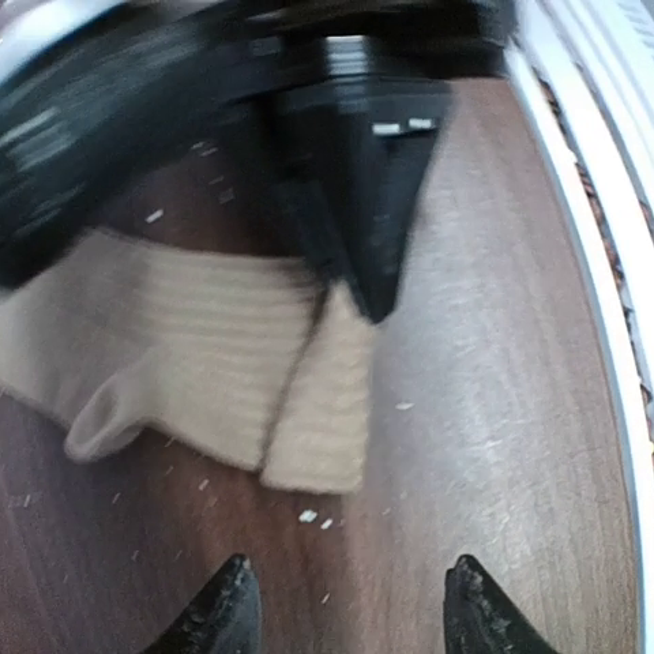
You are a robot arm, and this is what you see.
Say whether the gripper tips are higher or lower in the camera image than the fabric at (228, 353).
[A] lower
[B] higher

A

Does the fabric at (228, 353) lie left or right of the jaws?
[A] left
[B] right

A

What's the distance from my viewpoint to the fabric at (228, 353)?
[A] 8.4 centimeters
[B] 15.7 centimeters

B

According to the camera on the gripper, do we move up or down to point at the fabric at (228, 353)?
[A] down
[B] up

B

